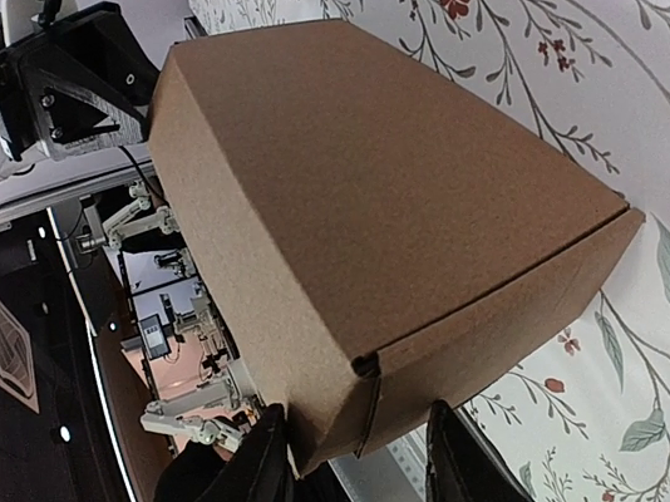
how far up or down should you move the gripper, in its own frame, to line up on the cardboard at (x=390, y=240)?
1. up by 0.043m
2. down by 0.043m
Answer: 1
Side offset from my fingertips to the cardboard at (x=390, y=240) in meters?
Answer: right by 0.007m
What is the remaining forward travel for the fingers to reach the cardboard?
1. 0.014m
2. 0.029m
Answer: 1
